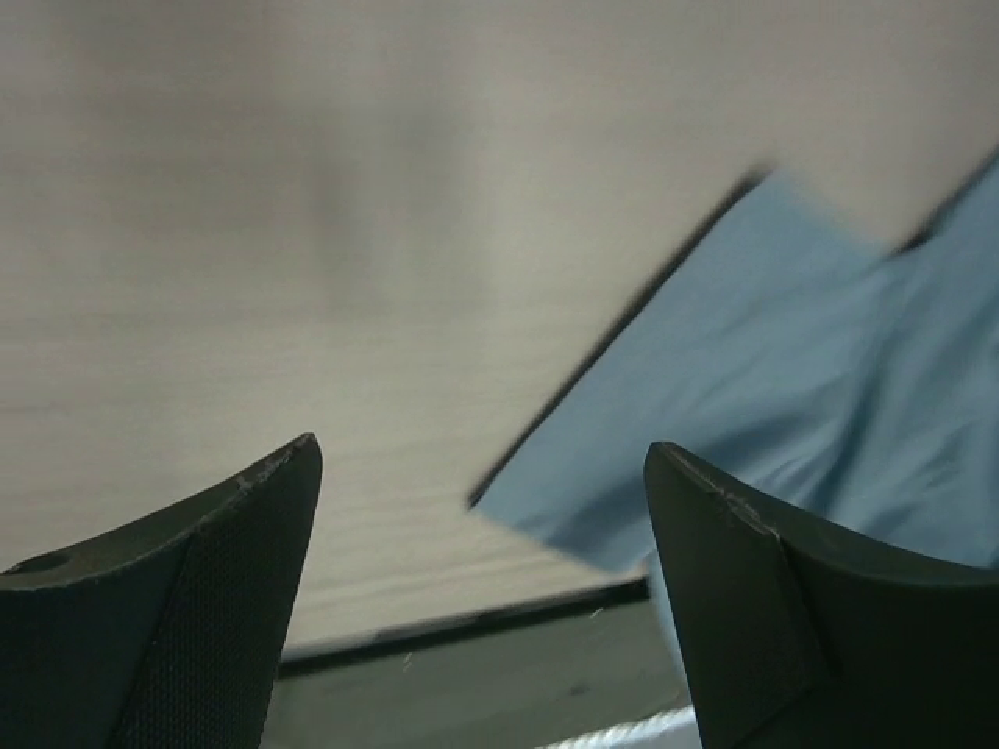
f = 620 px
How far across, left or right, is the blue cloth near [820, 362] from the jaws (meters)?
Estimate: 0.185 meters to the right.

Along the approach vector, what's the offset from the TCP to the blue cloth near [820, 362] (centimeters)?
Approx. 14.4 centimeters.

